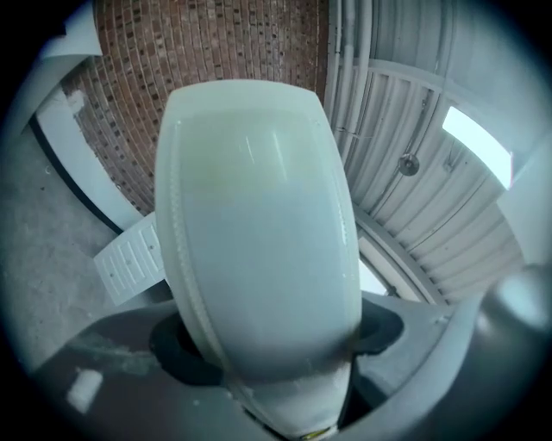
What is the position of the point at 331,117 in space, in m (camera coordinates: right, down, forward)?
(0.591, -1.152, 1.141)

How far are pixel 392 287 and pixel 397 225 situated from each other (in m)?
0.920

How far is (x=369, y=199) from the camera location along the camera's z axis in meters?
1.627

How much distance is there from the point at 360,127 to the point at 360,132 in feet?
0.210

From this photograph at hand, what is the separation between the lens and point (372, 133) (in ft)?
3.759

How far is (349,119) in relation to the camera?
98.2cm

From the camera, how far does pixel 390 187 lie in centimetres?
126.0

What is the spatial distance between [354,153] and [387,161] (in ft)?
1.514

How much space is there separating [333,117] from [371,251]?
1789mm

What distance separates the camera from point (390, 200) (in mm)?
1344

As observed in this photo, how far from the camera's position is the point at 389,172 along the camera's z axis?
1.207 metres

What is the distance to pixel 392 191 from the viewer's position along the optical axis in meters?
1.268

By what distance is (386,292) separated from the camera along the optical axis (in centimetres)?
144.3

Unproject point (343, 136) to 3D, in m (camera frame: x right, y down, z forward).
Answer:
(0.714, -0.931, 1.172)

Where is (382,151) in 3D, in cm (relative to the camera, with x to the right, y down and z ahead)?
(122.0, -82.9, 116.1)

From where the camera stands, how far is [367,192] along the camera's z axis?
5.195ft

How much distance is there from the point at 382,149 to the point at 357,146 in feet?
1.101
